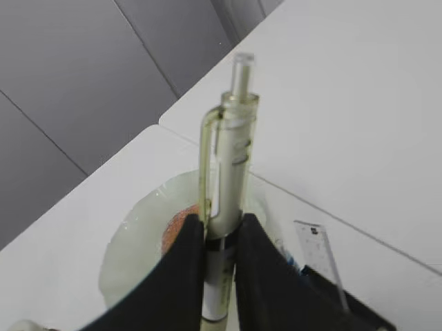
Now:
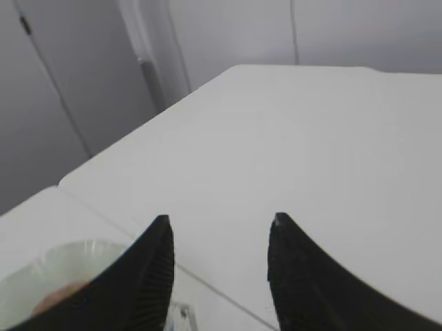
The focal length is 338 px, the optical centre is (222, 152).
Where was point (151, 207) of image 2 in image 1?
hidden
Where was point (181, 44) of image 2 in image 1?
out of view
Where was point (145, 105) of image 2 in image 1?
[218, 35]
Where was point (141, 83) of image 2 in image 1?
[212, 13]
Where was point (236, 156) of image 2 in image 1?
[325, 81]
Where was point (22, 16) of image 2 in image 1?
out of view
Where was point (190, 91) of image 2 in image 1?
[263, 14]
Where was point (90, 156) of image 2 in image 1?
[174, 93]
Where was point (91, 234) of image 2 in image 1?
[195, 164]
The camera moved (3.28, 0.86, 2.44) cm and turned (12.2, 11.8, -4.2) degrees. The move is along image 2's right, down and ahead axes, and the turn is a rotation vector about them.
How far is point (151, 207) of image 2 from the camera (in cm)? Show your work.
In image 1: hidden, so can't triangulate
Estimated depth: about 56.7 cm
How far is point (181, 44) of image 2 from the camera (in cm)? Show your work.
In image 1: out of view, so can't triangulate
Estimated depth: about 122.2 cm
